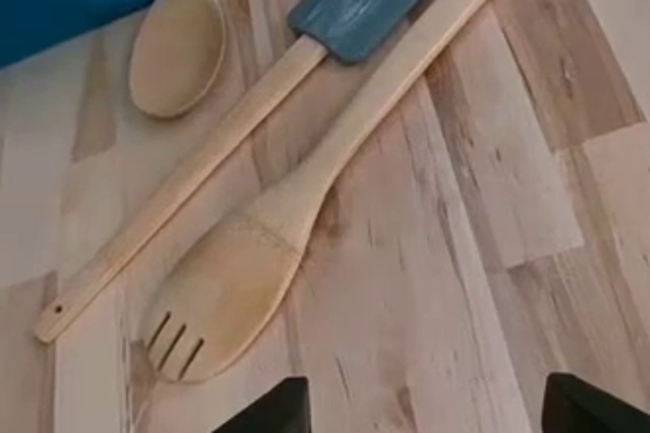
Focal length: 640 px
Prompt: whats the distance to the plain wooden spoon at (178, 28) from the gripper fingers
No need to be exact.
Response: The fingertips are 14 inches from the plain wooden spoon at (178, 28).

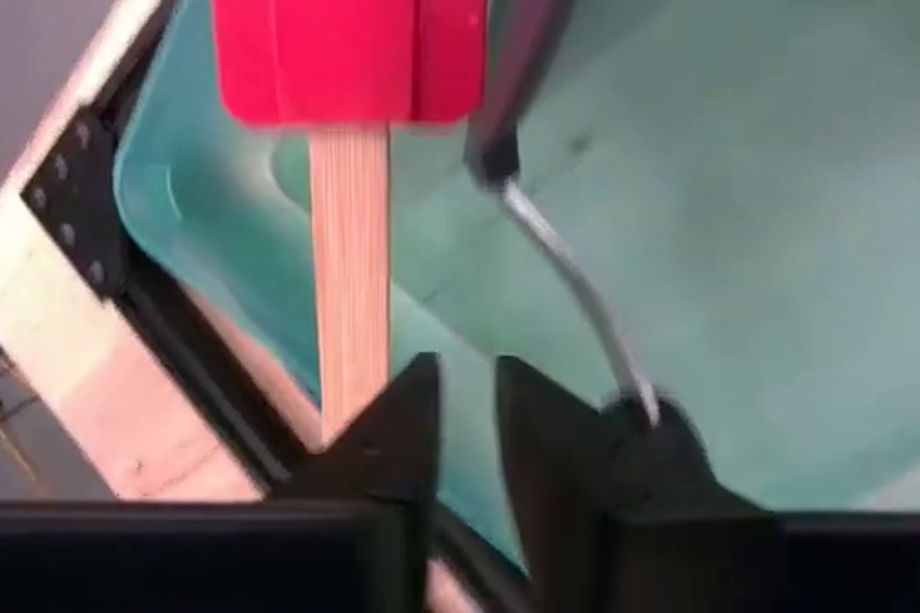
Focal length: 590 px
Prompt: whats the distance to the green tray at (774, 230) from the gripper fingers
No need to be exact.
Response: The fingertips are 5 inches from the green tray at (774, 230).

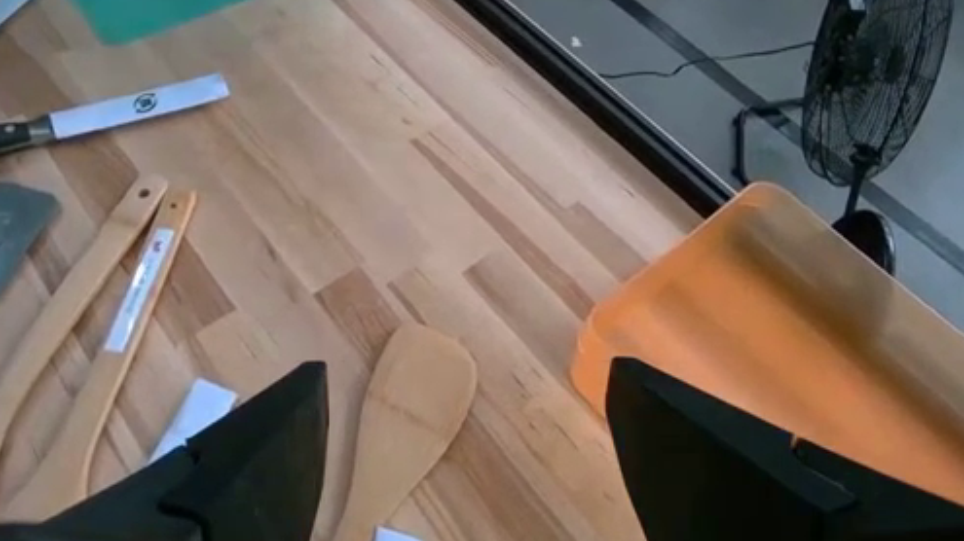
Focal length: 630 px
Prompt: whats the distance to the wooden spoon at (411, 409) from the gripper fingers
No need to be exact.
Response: The fingertips are 11 inches from the wooden spoon at (411, 409).

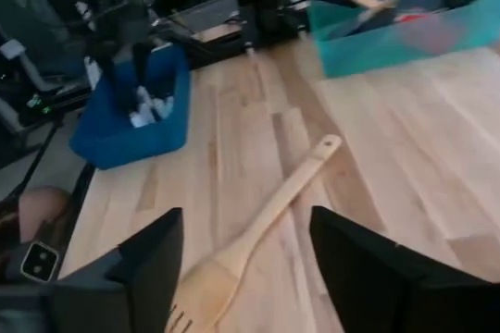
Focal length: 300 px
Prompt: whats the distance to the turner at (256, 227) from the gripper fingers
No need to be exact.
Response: The fingertips are 9 inches from the turner at (256, 227).

